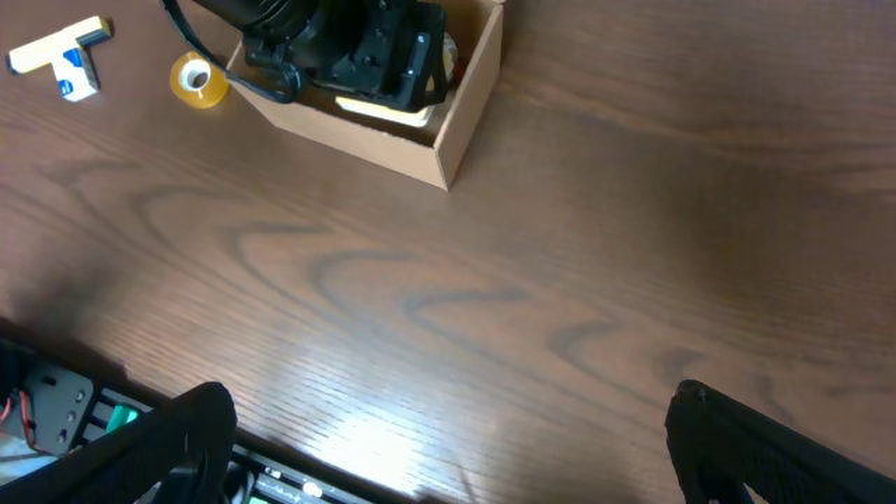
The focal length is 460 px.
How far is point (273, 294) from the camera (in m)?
0.435
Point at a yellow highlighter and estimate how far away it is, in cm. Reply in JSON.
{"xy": [58, 49], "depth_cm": 49.0}
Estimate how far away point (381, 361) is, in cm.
41.5
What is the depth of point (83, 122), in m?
0.486
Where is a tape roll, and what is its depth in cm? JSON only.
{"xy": [200, 84], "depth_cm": 47.5}
